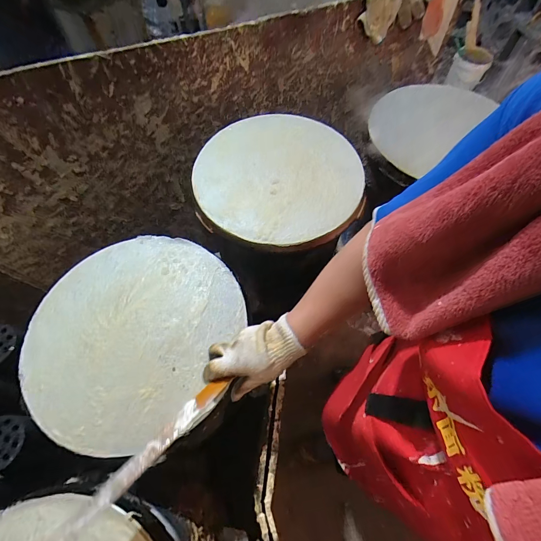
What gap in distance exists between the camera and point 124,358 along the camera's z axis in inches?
20.10

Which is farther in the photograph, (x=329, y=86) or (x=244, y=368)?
(x=329, y=86)

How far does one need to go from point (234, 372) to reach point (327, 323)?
0.153 metres

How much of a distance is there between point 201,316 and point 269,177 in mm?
343

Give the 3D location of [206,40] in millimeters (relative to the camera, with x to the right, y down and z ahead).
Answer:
(-159, -569, 752)

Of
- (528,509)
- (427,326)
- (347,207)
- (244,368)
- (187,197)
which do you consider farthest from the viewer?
(187,197)

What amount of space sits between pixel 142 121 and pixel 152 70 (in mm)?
137

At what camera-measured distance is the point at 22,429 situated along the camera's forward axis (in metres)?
0.619

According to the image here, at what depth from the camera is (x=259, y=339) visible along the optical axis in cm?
45.4

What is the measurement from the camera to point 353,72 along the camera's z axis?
97.3 centimetres

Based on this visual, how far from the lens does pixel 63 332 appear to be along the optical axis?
20.93 inches

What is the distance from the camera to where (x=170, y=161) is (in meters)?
0.989

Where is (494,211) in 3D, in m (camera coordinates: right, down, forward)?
(0.146, -0.039, 0.198)

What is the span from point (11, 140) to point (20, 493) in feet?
2.619

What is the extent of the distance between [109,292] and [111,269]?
5.1 cm

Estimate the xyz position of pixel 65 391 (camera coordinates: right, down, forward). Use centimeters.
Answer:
(-33.2, 19.7, 49.3)

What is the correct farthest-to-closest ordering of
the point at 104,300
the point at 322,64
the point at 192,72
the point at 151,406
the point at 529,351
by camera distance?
the point at 322,64 > the point at 192,72 > the point at 104,300 > the point at 151,406 > the point at 529,351

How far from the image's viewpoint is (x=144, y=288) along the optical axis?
57.5 cm

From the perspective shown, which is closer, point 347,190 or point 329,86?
point 347,190

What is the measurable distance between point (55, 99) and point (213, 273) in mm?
589

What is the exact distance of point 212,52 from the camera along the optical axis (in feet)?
2.562

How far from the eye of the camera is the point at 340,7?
32.22 inches

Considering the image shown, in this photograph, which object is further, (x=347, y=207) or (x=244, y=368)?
(x=347, y=207)
